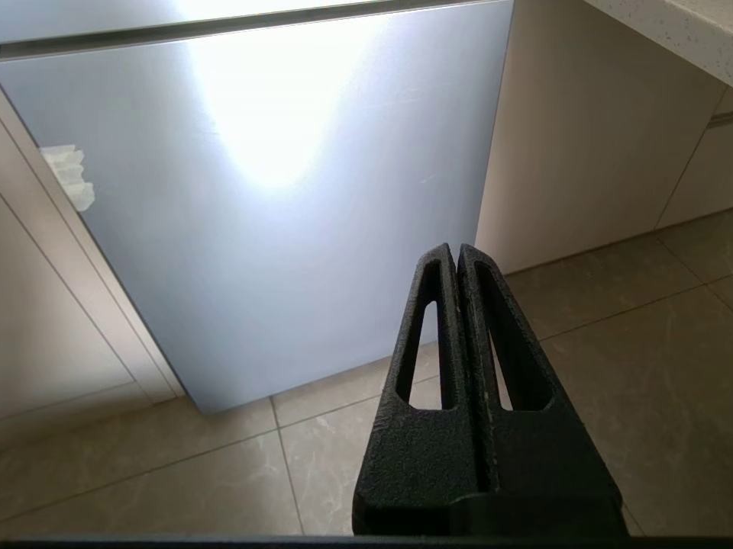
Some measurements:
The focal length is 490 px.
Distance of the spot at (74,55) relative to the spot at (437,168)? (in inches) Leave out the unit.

20.0

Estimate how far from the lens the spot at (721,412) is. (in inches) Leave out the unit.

43.8

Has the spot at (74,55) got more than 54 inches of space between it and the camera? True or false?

False

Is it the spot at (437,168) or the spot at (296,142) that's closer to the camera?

spot at (296,142)

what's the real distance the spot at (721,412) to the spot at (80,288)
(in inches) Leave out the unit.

53.9

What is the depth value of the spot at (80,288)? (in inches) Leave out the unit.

34.8

